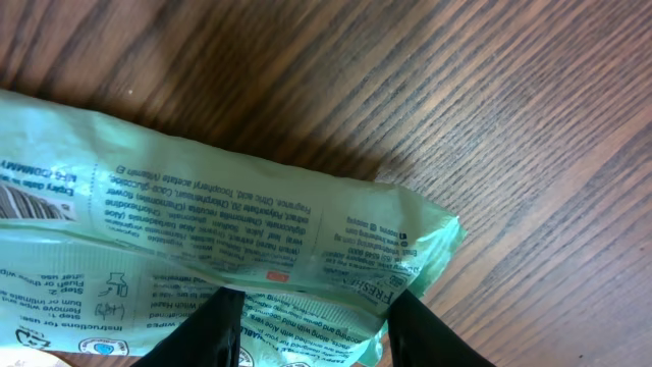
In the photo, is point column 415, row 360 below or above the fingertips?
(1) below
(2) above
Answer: 1
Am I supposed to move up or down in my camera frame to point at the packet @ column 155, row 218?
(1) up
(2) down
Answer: 1
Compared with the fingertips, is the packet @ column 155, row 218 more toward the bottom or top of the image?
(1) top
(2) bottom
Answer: 1
